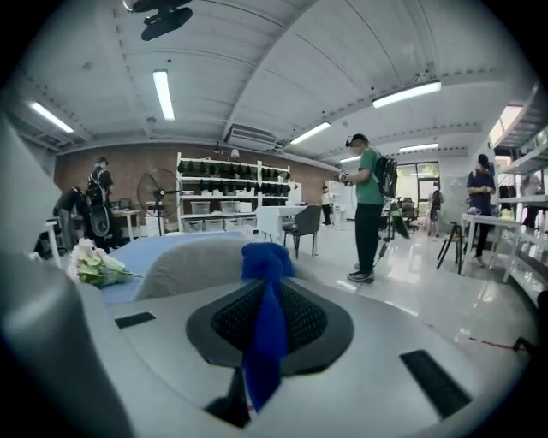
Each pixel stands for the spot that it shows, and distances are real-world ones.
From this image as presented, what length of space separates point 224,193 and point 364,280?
3.24 m

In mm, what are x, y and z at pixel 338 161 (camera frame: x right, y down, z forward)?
(2735, -2268, 4925)

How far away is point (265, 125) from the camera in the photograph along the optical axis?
3081mm

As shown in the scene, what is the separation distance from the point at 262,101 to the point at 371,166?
2.47 meters

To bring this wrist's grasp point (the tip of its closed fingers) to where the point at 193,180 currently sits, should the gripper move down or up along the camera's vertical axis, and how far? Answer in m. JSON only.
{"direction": "up", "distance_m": 0.872}

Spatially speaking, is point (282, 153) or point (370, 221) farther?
point (282, 153)

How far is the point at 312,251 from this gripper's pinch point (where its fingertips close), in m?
2.17

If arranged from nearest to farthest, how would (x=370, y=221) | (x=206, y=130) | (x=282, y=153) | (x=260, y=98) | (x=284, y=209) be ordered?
1. (x=370, y=221)
2. (x=284, y=209)
3. (x=260, y=98)
4. (x=206, y=130)
5. (x=282, y=153)

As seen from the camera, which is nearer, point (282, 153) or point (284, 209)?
point (284, 209)

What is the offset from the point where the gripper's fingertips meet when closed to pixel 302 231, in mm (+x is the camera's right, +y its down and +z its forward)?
(409, 183, 1678)

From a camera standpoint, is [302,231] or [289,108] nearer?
[302,231]

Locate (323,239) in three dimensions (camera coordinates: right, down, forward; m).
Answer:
(1.215, 0.606, 3.054)

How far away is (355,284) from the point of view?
1233 millimetres

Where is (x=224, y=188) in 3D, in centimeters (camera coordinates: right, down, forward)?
(-123.7, -65.5, 309.4)

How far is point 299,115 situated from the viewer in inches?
102.91

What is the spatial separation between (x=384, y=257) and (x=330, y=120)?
3126 mm

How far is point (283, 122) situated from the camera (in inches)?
117.34

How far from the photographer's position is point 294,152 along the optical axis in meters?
4.69

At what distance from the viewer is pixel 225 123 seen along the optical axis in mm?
2840

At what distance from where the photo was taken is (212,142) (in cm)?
324.8

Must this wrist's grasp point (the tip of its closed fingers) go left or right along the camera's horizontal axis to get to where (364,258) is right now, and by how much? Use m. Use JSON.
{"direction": "right", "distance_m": 1.024}

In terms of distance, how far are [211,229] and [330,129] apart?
424.1 centimetres

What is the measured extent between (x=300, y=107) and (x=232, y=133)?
1780 millimetres

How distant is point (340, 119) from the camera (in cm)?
235.6

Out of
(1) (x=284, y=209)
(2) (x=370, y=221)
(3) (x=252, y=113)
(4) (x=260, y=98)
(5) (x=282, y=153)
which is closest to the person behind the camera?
(2) (x=370, y=221)

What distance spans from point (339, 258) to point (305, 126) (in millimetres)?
3373

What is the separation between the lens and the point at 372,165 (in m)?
1.08
